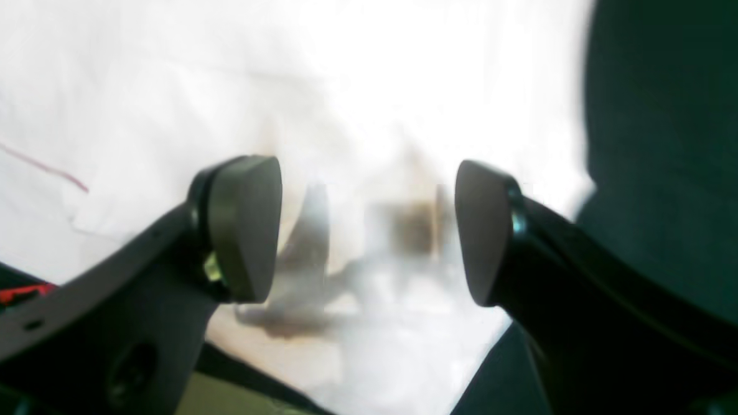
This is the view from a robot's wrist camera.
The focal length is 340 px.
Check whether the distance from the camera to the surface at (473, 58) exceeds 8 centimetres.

Yes.

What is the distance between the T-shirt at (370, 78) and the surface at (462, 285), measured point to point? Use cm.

12 centimetres.

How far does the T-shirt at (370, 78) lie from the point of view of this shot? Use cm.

18 centimetres.

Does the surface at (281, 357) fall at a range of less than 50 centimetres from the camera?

Yes.

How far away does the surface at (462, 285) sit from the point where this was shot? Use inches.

8 inches.

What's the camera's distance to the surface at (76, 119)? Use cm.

20 centimetres.

